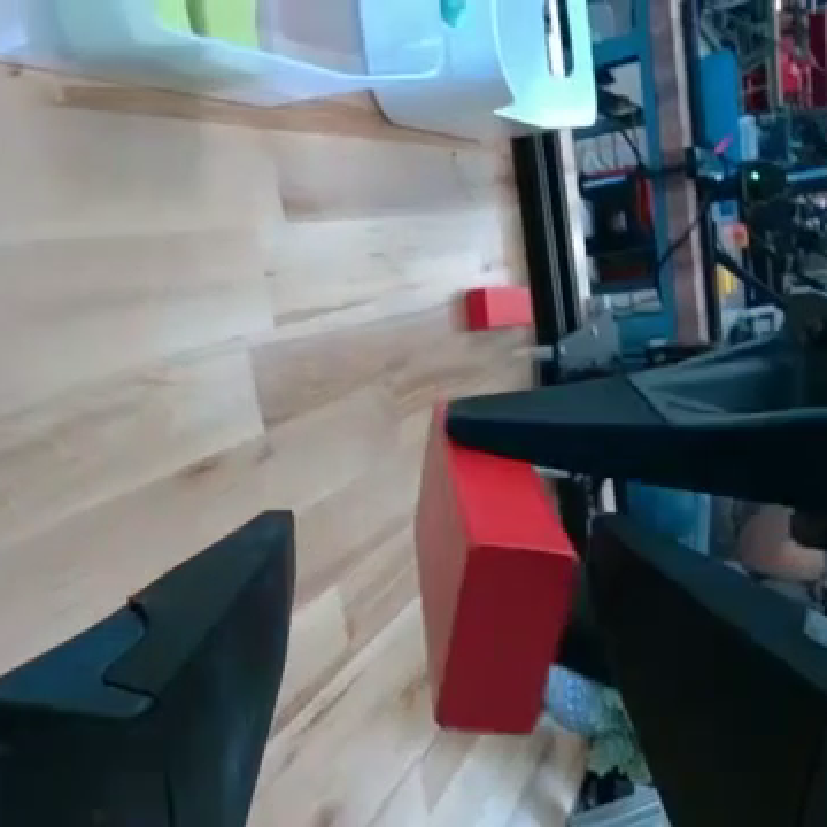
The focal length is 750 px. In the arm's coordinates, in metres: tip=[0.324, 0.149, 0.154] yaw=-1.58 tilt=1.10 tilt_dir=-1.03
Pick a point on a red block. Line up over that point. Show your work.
Red block: at (499, 561)
Going straight down, the gripper lands at: (457, 549)
Offset right in the picture ≈ 0.004 m
Offset up in the picture ≈ -0.002 m
Picture right, in the arm's axes = (cos(yaw), sin(yaw)) = (cos(-1.58), sin(-1.58)) = (-0.009, -1.000)
Picture up, in the arm's axes = (-sin(yaw), cos(yaw)) = (1.000, -0.009)
Move = offset right · picture right + offset up · picture up = 0.004 · (-0.009, -1.000) + (-0.002) · (1.000, -0.009) = (-0.002, -0.004) m
Target = tip + move = (0.324, 0.149) + (-0.002, -0.004) = (0.322, 0.145) m
Length of the move = √((-0.002)² + (-0.004)²) = 0.004 m
Already lined up (within 0.02 m)? 0.004 < 0.02, so yes
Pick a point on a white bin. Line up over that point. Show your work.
White bin: at (120, 42)
Going straight down, the gripper lands at: (457, 549)
Offset right in the picture ≈ 0.040 m (as if seen from straight overhead; perspective puts the point's pixel left of the landing spot)
Offset up in the picture ≈ 0.152 m
Picture right, in the arm's axes = (cos(yaw), sin(yaw)) = (cos(-1.58), sin(-1.58)) = (-0.009, -1.000)
Picture up, in the arm's axes = (-sin(yaw), cos(yaw)) = (1.000, -0.009)
Move = offset right · picture right + offset up · picture up = 0.040 · (-0.009, -1.000) + 0.152 · (1.000, -0.009) = (0.152, -0.041) m
Target = tip + move = (0.324, 0.149) + (0.152, -0.041) = (0.476, 0.108) m
Length of the move = √(0.152² + (-0.041)²) = 0.157 m
Already lined up (within 0.02 m)? 0.157 ≥ 0.02, so no
